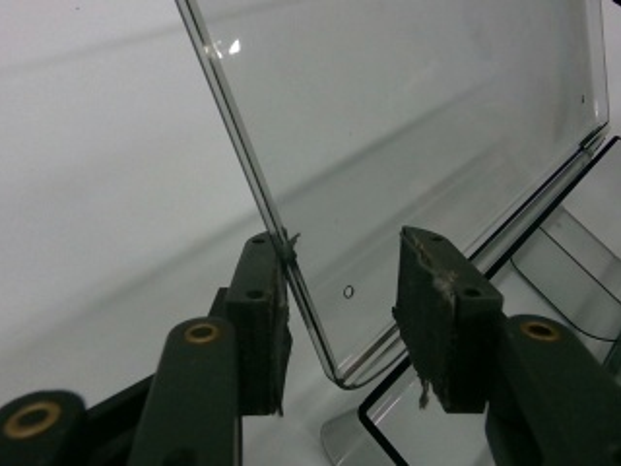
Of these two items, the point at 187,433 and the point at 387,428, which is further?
the point at 387,428

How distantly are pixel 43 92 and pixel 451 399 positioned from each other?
196 mm

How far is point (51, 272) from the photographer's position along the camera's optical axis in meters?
0.140

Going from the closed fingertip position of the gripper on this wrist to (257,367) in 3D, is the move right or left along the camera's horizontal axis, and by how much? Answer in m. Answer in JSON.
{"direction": "left", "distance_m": 0.019}

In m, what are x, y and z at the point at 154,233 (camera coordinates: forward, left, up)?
(0.158, 0.059, 0.000)

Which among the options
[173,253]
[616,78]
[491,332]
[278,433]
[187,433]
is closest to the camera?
[187,433]

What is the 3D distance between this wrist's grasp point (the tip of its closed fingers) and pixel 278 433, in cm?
6.2

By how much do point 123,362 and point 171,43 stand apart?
0.164 metres

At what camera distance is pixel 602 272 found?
8.13 inches

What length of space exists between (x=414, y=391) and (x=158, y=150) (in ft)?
0.457

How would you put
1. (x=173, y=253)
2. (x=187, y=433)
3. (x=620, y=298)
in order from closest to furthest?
(x=187, y=433)
(x=173, y=253)
(x=620, y=298)

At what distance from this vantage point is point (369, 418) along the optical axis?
0.140 m

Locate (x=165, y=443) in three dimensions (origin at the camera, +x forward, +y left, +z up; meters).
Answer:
(0.048, 0.017, -0.024)

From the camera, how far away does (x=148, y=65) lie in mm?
205

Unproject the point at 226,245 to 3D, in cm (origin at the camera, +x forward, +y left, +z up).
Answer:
(16.4, 3.3, -0.5)

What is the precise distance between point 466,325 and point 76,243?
0.438 ft

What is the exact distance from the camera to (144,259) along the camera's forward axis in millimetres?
151

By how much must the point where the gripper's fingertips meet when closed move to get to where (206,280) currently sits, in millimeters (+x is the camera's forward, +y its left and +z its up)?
(40, 47, -10)

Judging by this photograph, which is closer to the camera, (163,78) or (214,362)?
(214,362)

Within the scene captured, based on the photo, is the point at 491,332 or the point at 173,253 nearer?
the point at 491,332

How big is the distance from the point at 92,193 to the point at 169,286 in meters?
0.049

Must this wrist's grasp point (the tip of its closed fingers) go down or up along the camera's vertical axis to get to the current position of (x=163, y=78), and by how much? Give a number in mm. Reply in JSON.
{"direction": "up", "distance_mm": 82}

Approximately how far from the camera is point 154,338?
5.40 inches

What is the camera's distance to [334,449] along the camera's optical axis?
0.437ft

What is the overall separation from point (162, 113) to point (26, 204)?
6.9 cm

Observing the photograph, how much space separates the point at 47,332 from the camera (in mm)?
130

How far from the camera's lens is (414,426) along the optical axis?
0.472 feet
